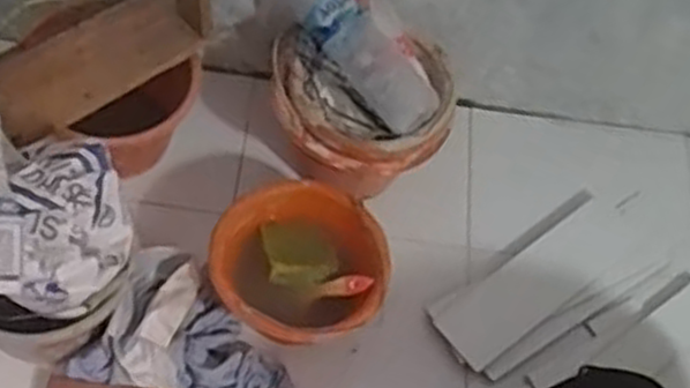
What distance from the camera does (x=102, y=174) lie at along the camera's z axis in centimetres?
113.5

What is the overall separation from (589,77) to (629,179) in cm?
19.9

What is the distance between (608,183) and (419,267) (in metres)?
0.388

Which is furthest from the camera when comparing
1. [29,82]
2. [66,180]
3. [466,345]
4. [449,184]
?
[449,184]

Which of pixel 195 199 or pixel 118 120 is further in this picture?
pixel 195 199

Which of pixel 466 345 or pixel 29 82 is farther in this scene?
pixel 466 345

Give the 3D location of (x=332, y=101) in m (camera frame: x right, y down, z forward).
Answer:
(-0.020, -0.146, 1.403)

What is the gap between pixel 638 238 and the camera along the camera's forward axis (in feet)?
5.047

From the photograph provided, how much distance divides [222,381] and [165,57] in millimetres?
494

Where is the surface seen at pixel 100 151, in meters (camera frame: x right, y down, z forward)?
(-0.321, -0.056, 1.144)

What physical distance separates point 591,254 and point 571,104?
28.1 centimetres

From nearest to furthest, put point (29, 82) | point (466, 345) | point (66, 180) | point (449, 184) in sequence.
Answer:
1. point (66, 180)
2. point (29, 82)
3. point (466, 345)
4. point (449, 184)

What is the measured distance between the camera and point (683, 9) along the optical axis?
55.40 inches

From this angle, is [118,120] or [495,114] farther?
[495,114]

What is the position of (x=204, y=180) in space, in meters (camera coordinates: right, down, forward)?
(-0.242, -0.023, 1.512)

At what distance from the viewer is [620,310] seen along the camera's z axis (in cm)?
147.5

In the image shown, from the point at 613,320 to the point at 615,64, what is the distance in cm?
41.8

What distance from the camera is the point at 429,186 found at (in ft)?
5.099

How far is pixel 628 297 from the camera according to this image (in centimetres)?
148.3

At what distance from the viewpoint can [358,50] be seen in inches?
52.42

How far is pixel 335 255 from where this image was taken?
1317mm

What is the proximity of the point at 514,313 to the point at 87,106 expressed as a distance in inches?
28.89

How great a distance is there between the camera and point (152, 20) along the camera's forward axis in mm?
1322
